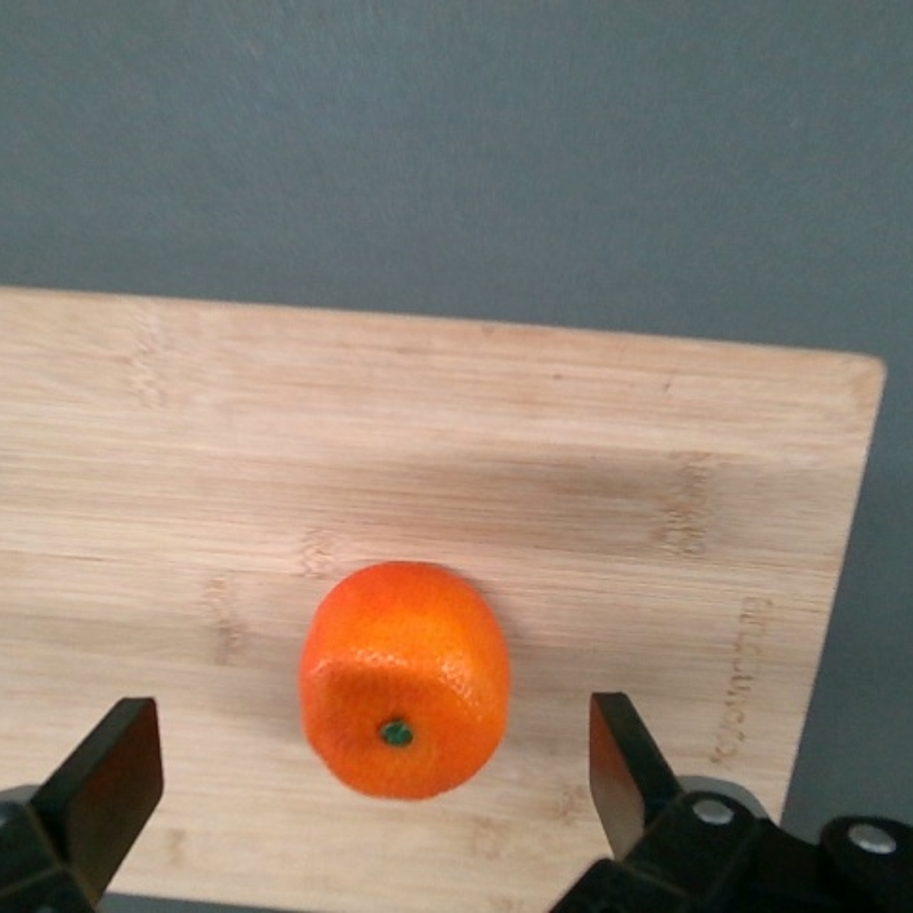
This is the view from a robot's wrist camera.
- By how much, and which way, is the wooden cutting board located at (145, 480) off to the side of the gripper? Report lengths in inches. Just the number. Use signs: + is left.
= 3
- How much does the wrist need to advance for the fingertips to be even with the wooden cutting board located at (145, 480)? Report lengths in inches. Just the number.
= 4
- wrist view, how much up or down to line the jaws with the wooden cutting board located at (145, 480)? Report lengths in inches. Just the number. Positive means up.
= 2
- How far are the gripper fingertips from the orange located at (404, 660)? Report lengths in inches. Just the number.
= 2
